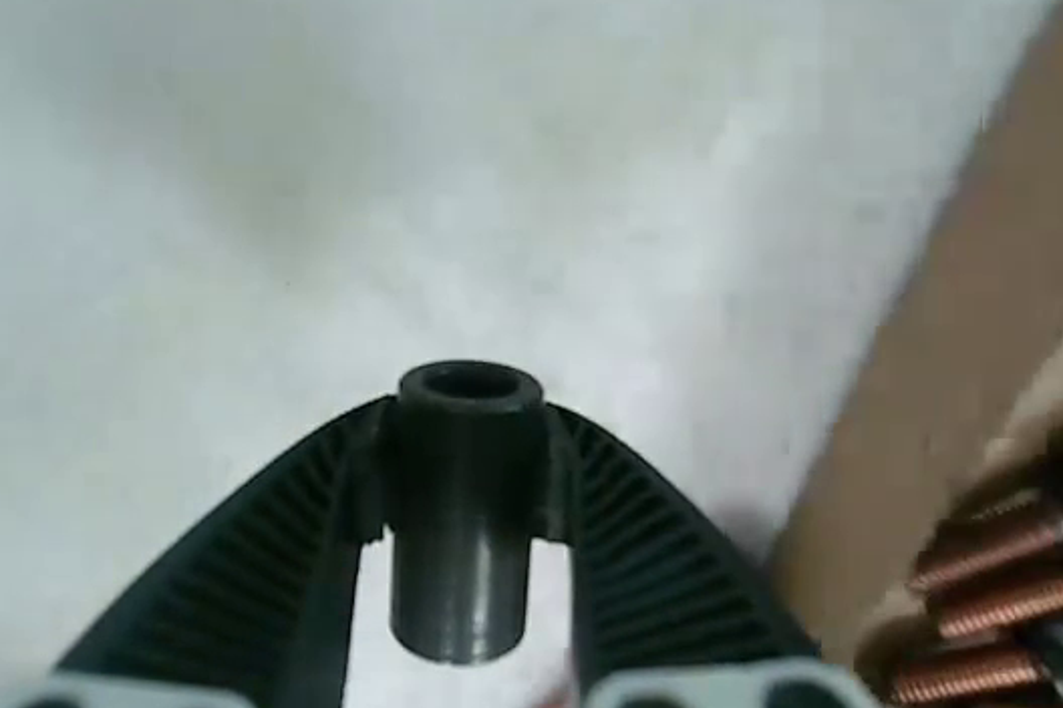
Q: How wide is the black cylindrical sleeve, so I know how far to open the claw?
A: 19 mm
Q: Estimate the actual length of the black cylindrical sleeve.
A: 41 mm
